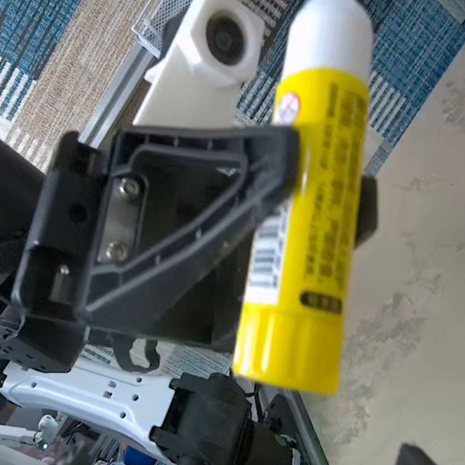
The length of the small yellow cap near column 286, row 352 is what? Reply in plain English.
At full length, the small yellow cap near column 286, row 352 measures close to 2.3 centimeters.
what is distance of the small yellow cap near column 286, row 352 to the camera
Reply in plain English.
Looking through the camera, the small yellow cap near column 286, row 352 is about 8.5 centimeters away.
